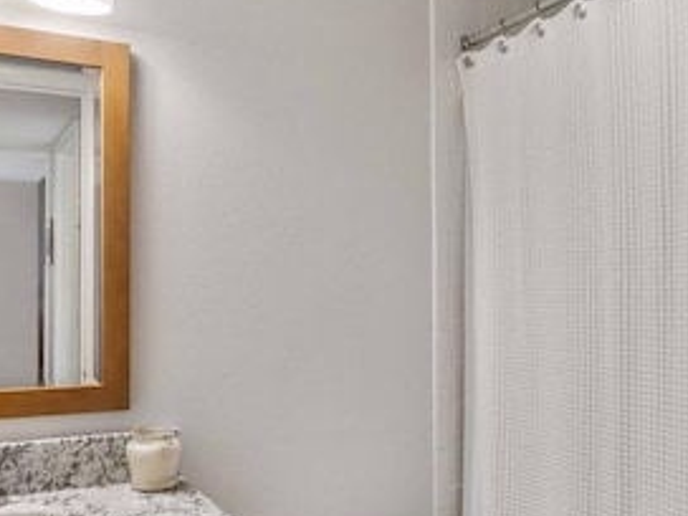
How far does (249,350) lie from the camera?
1.70m

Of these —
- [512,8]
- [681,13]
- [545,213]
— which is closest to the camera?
[681,13]

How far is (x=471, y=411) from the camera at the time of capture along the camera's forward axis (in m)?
1.93

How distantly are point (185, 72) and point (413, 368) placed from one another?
933mm

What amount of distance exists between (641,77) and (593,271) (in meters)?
0.41

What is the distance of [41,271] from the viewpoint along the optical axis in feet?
5.03

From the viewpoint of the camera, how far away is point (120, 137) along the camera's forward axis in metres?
1.57

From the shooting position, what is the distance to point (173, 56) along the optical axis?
1.65 m

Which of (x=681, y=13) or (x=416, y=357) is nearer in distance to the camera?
(x=681, y=13)

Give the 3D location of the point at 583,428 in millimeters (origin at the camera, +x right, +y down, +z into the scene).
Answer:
(519, 373, 1547)

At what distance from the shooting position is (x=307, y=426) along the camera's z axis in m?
1.75

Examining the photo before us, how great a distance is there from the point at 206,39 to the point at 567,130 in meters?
0.85

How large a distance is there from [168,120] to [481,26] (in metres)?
0.95

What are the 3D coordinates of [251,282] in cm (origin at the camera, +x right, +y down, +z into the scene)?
(-22, 6, 171)

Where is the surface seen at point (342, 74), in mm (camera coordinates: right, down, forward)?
(-3, -459, 1858)

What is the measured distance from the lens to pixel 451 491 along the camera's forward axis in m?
1.95

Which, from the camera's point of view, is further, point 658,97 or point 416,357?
point 416,357

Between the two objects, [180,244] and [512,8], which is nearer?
[180,244]

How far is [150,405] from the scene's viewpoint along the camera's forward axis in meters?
1.58

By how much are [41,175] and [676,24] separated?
1.31 m

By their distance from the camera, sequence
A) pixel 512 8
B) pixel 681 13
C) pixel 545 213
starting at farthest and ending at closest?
pixel 512 8
pixel 545 213
pixel 681 13

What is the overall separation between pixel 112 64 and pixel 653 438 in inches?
53.5

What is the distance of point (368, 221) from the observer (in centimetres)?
187
